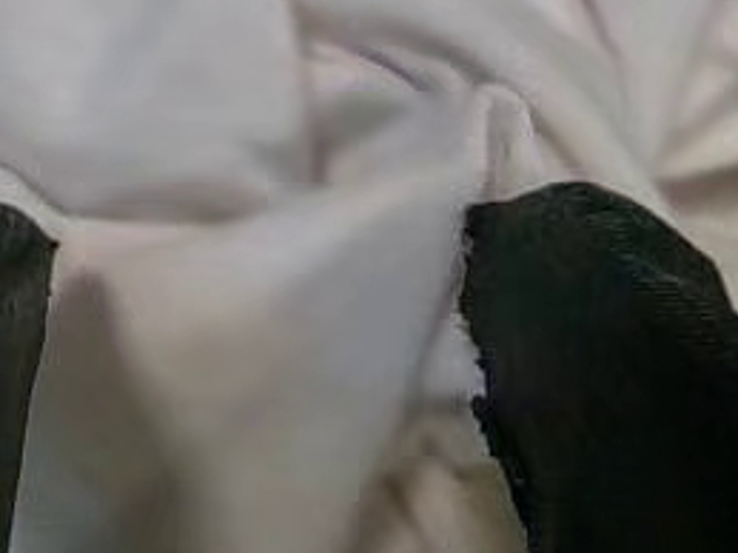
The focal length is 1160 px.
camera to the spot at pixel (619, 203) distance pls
Maybe 0.101 metres.
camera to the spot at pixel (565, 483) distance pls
Maybe 0.087 metres.
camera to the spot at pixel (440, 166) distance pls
Maybe 0.120 metres.
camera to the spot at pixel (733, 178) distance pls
Maybe 0.170 metres.
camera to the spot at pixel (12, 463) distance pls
Maybe 0.092 metres.
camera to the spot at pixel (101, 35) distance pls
Maybe 0.135 metres.
